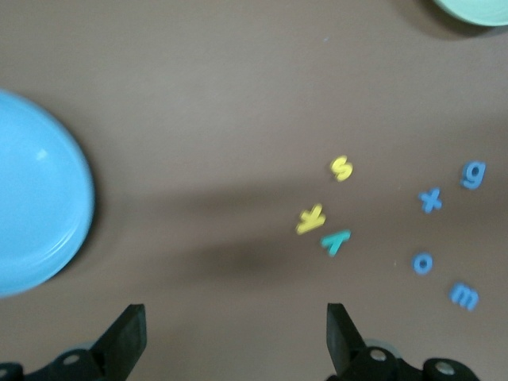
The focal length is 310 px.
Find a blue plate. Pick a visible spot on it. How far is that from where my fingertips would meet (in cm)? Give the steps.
Where the fingertips would meet: at (237, 310), depth: about 16.4 cm
Blue plate: at (46, 188), depth: about 30.7 cm
Ahead = object depth - fingertip depth = 30.7 - 16.4 = 14.3 cm
Right of the fingertips: about -20.1 cm
Down from the fingertips: about -6.8 cm
Straight-line distance = sqrt(ahead^2 + right^2 + down^2) = sqrt(14.3^2 + (-20.1)^2 + (-6.8)^2) = 25.6 cm
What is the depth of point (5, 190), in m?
0.303
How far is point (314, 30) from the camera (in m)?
0.326
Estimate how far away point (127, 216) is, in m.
0.330
